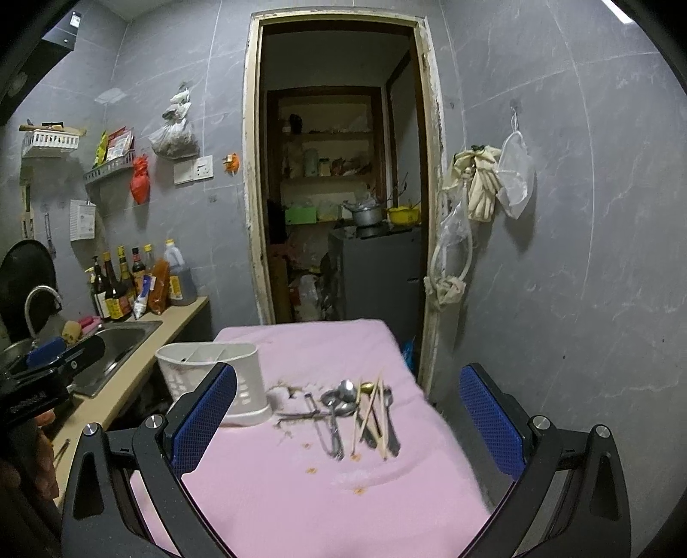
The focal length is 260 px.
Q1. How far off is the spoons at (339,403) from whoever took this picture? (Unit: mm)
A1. 442 millimetres.

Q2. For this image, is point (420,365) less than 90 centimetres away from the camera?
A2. No.

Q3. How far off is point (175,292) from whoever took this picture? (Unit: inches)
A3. 33.3 inches.

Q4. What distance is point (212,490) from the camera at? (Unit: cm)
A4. 24.8 centimetres.

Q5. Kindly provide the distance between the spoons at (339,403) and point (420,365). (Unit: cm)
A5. 92.8 centimetres.

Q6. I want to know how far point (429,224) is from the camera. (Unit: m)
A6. 1.029 metres.

